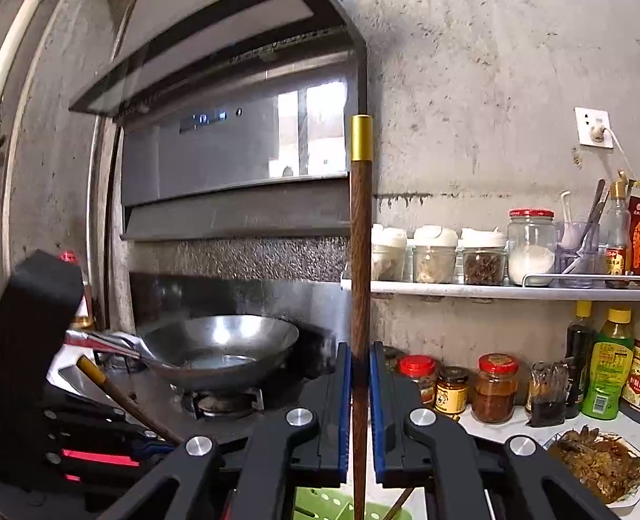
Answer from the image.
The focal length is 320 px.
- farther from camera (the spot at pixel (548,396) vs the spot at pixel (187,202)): spot at pixel (187,202)
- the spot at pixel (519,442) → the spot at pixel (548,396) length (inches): 24
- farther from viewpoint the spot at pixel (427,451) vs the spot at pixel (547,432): spot at pixel (547,432)
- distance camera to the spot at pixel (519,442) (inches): 2
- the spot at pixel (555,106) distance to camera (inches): 19
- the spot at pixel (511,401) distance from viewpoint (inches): 20
